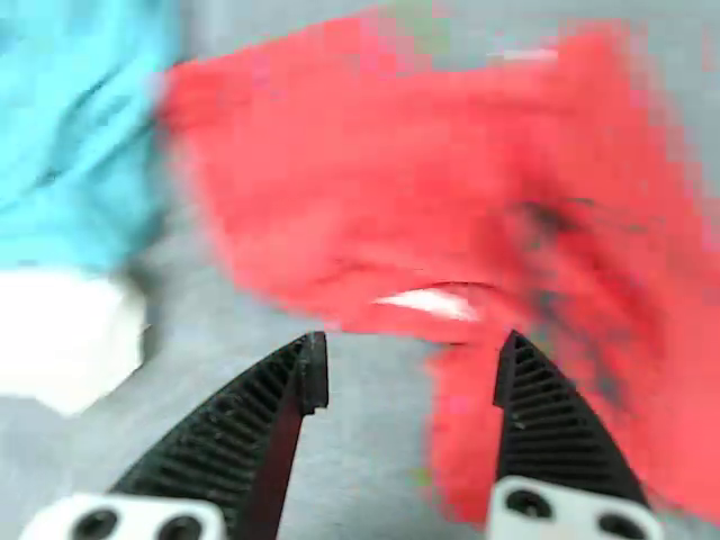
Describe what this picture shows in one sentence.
A black two-fingered gripper is open above a grey surface with crumpled red, turquoise and white fabric-like items on it.
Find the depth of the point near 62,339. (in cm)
23
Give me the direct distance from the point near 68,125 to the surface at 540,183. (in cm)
23
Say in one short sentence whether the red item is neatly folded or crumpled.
The red item is crumpled.
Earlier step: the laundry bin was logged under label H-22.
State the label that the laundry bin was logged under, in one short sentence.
The laundry bin was logged under label H-22.
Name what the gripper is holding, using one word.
Nothing
